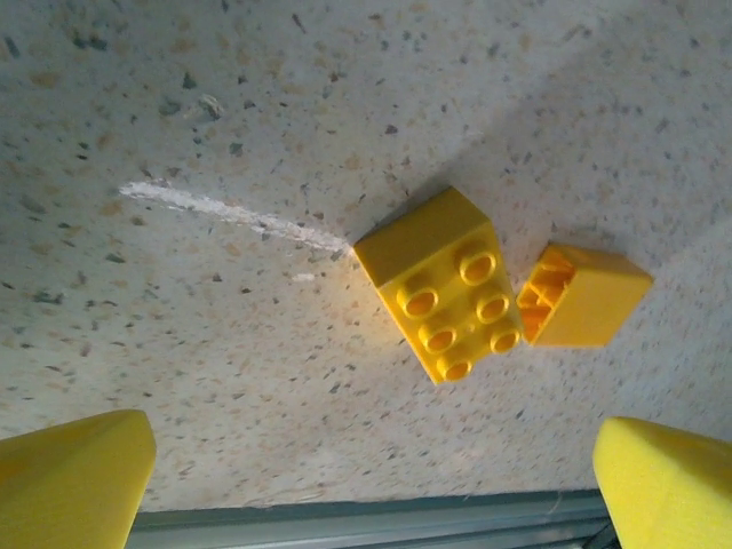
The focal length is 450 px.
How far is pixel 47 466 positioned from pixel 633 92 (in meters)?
0.154

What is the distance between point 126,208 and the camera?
3.72 inches

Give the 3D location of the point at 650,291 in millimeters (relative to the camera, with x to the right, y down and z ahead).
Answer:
(116, 7, 180)

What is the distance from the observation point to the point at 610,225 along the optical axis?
5.85 inches

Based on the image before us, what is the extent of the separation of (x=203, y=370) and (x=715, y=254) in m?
0.200

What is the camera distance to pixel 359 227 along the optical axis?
116 millimetres

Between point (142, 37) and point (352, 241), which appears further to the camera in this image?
point (352, 241)

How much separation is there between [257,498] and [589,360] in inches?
5.99

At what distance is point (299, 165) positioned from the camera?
10.1 cm

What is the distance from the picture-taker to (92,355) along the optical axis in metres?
0.112

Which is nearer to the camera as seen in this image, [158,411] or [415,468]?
[158,411]

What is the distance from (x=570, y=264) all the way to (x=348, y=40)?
0.304 feet

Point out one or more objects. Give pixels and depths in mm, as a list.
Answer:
- smaller brick (583, 295): 139 mm
- speckled table (230, 366): 130 mm
- six-stud brick (440, 287): 111 mm

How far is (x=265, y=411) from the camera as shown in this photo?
0.146m

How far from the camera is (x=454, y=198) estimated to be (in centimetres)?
11.5

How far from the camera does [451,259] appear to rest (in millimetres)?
107

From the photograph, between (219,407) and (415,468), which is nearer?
(219,407)

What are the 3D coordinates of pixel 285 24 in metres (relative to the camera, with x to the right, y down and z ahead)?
(-0.015, -0.048, 0.084)
